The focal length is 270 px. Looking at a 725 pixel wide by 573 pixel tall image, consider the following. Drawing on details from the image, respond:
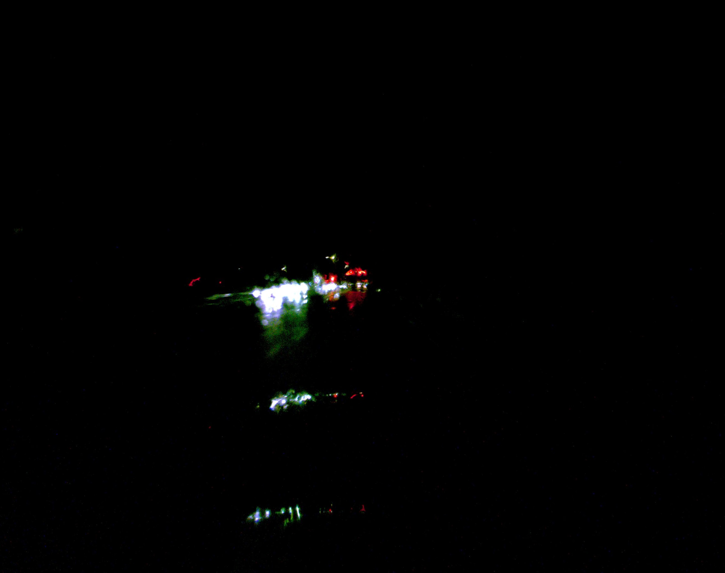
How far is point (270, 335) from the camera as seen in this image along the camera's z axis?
8.20 metres

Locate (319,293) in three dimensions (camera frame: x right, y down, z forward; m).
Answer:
(-9.88, 1.75, 56.04)

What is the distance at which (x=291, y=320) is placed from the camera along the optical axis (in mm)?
11966

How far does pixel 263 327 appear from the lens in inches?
393

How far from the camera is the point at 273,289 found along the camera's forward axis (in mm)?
37390

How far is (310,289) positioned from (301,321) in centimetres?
4526

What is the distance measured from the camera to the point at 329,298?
56274 mm

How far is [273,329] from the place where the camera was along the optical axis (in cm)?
949

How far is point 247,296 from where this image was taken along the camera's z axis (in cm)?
3691

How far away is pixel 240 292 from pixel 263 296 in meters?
8.62

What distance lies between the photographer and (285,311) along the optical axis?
1570 centimetres

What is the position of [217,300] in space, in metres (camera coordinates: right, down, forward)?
(-16.09, 1.62, 28.99)

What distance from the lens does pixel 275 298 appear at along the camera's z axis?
37.4 meters

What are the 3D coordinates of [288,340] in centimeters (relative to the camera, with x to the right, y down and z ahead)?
(-221, 154, 757)
